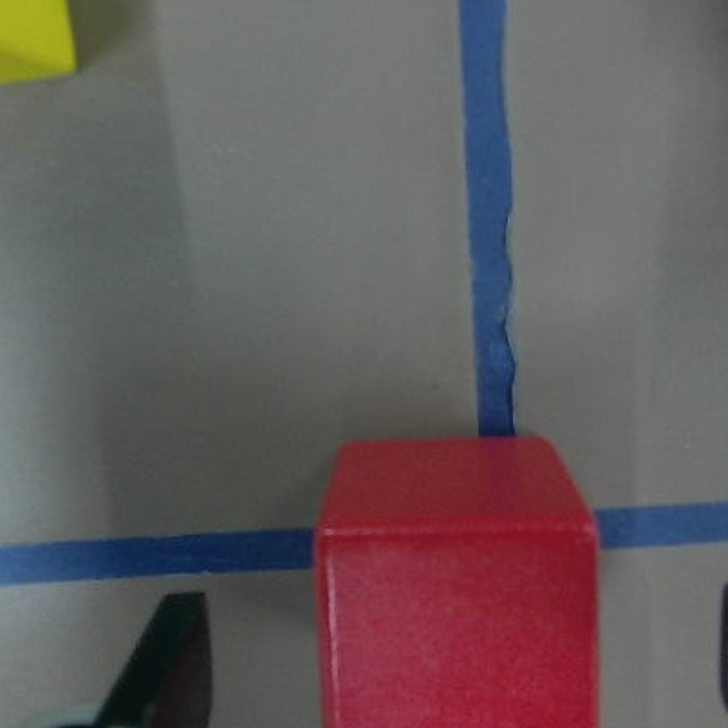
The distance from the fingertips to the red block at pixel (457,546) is 0.023 m.
